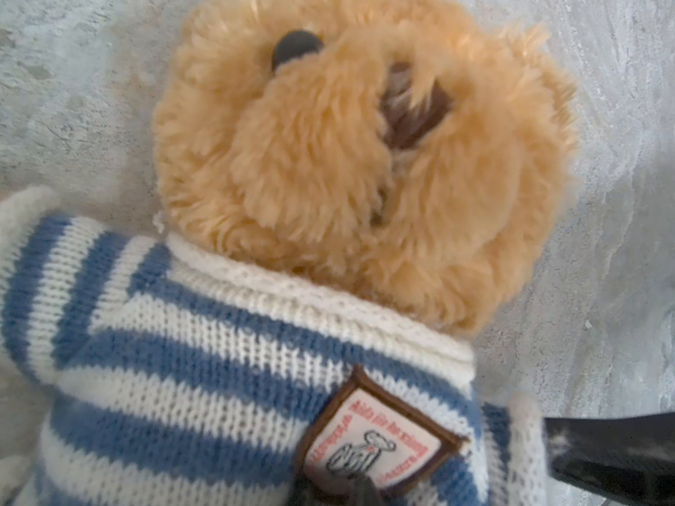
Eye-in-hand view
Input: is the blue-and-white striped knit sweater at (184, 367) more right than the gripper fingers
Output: No.
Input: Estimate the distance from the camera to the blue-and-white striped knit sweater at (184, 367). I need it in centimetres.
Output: 8.8
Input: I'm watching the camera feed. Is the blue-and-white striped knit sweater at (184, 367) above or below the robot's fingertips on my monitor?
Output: Above.
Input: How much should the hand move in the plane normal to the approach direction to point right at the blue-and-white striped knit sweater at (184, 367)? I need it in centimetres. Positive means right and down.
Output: -3.3, -3.2
